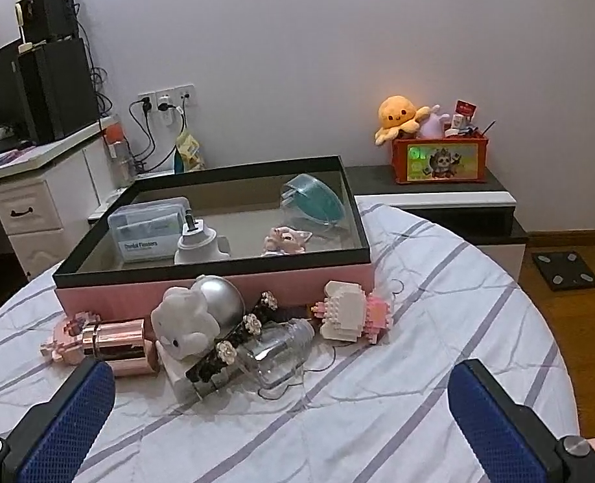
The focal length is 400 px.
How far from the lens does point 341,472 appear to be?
7.76 inches

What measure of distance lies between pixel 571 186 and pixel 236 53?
4.939ft

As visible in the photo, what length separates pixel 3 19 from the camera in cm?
128.0

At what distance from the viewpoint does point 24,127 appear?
4.636 ft

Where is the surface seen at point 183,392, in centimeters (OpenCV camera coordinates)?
(-7.9, 10.5, 25.8)

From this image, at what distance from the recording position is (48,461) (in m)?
0.064

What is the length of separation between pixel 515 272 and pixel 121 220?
1.292 metres

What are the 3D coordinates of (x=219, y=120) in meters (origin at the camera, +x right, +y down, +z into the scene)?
(-0.302, -0.477, 1.496)

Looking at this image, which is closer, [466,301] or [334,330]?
[334,330]

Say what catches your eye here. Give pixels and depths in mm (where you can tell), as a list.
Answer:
- orange plush [396, 112]: 1258 mm
- clear bottle [280, 353]
- rose-gold cylinder [122, 338]: 268 mm
- white plush-shaped toy [186, 321]: 252 mm
- round striped table [287, 454]: 213 mm

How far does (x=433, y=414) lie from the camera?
0.223m

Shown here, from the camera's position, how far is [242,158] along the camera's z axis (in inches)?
61.57

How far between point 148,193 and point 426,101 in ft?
3.934

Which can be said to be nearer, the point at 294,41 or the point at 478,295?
the point at 478,295

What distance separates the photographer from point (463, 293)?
0.322 meters

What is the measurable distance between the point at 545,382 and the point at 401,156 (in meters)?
1.142

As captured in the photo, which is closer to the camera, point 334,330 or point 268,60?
point 334,330

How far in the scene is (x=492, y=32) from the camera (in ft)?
3.982
